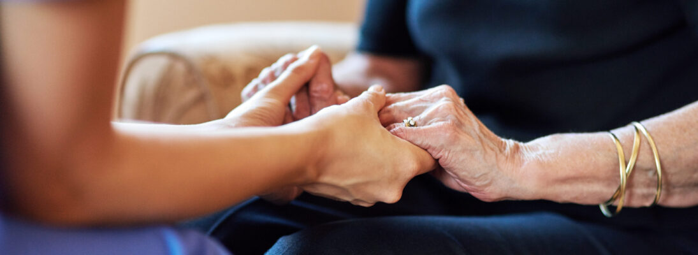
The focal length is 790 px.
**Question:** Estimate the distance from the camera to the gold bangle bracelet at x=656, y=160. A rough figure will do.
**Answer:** 54cm.

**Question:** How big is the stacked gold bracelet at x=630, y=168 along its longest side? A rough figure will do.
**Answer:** 6cm.

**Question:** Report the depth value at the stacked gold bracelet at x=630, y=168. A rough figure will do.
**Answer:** 55cm.

